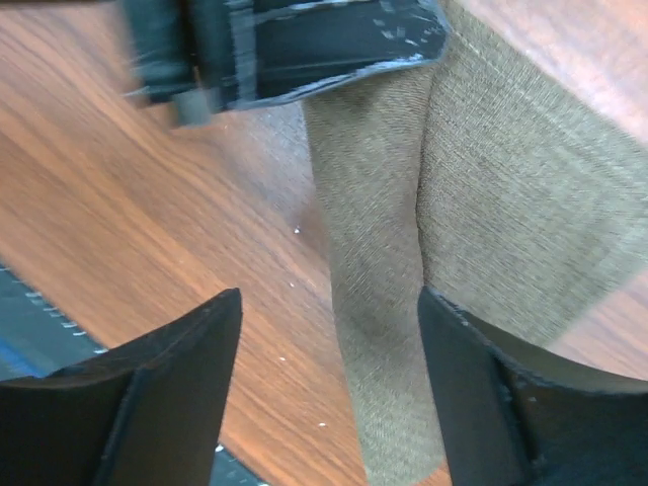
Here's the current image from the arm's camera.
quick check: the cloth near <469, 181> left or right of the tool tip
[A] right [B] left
[A] right

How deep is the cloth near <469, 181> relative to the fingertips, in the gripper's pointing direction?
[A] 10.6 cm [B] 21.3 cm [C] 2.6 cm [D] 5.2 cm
[D] 5.2 cm

